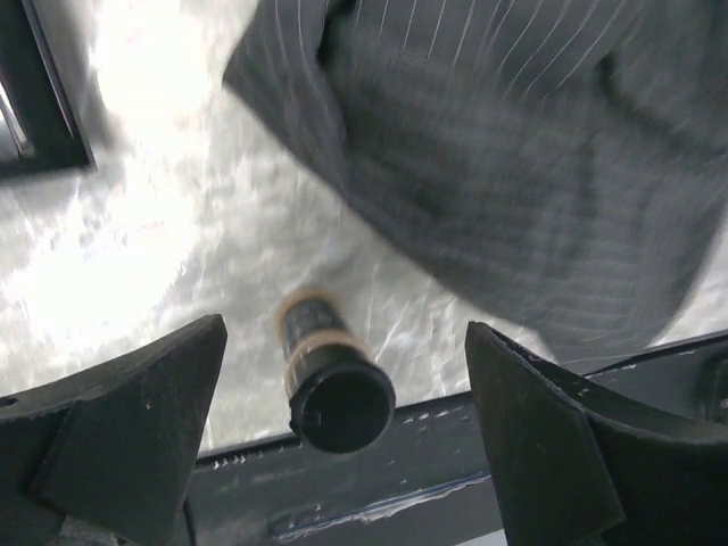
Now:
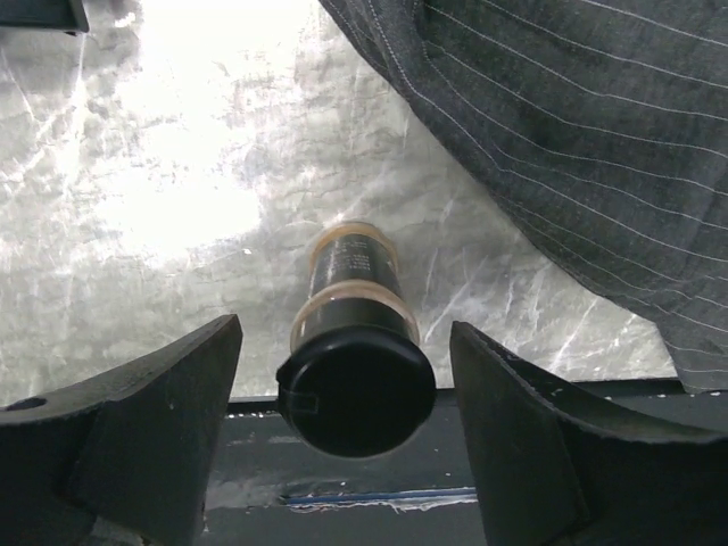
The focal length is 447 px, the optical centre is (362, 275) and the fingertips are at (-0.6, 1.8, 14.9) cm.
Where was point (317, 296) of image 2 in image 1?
[298, 348]
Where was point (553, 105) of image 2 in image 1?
[441, 191]
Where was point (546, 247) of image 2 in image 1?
[452, 287]
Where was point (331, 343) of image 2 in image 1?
[321, 376]
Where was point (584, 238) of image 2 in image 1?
[475, 278]
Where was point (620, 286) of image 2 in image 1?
[506, 307]
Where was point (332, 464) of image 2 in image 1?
[308, 492]
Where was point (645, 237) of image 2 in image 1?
[515, 272]
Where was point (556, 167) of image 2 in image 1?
[449, 232]
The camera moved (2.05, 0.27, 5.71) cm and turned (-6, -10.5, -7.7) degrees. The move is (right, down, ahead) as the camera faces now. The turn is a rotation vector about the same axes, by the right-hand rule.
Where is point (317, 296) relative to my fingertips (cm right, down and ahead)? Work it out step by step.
In image 1: (298, 348)
Lens distortion: small
Corrected for the turn = (298, 348) rotated by (6, 10.5, 7.7) degrees = (375, 297)
Shift in x = 375 - 317 = 58 px
Pixels from centre = 375 - 362 = 13 px
Depth = (focal length * move right - pixels from centre * move ahead) / shift = (447 * 2.05 - 13 * 5.71) / 58 = (916.35 - 74.23) / 58 = 842.12 / 58 = 14.5 cm
Right of the camera = (x - centre x) * depth / focal length = (317 - 362) * 14.5 / 447 = -1.5 cm
Down from the camera = (y - centre y) * depth / focal length = (296 - 275) * 14.5 / 447 = 0.7 cm
From the fingertips = (right, down, depth) - fingertips = (-1.5, 0.7, 14.5) - (-0.6, 1.8, 14.9) = (-0.9, -1.1, -0.4) cm
Would closing now pinch that exact spot? maybe
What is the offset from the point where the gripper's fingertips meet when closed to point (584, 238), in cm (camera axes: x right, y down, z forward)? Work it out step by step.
In image 1: (475, 278)
Lens distortion: small, but the point shifts too little to triangulate reliably
Depth ~ 16.7 cm
Right of the camera = (x - centre x) * depth / focal length = (584 - 362) * 16.7 / 447 = 8.3 cm
Down from the camera = (y - centre y) * depth / focal length = (238 - 275) * 16.7 / 447 = -1.4 cm
From the fingertips = (right, down, depth) - fingertips = (8.3, -1.4, 16.7) - (-0.6, 1.8, 14.9) = (8.9, -3.2, 1.8) cm
Would closing now pinch that exact spot? no
